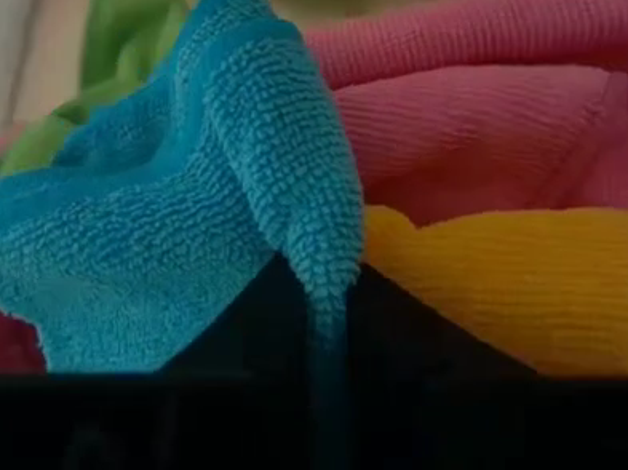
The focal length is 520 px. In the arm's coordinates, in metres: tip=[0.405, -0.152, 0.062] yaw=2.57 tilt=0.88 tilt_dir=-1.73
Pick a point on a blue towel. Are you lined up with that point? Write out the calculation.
Blue towel: at (163, 199)
Going straight down, the gripper lands at: (320, 277)
Error right in the picture ≈ -0.026 m
Error up in the picture ≈ 0.016 m
Picture right, in the arm's axes = (cos(yaw), sin(yaw)) = (cos(2.57), sin(2.57)) = (-0.841, 0.541)
Picture up, in the arm's axes = (-sin(yaw), cos(yaw)) = (-0.541, -0.841)
Move = error right × picture right + error up × picture up = -0.026 × (-0.841, 0.541) + 0.016 × (-0.541, -0.841) = (0.013, -0.028) m
New position = tip + move = (0.405, -0.152) + (0.013, -0.028) = (0.418, -0.180) m
Distance to move = √(0.013² + (-0.028)²) = 0.031 m
Lined up (within 0.02 m)? 0.031 ≥ 0.02, so no
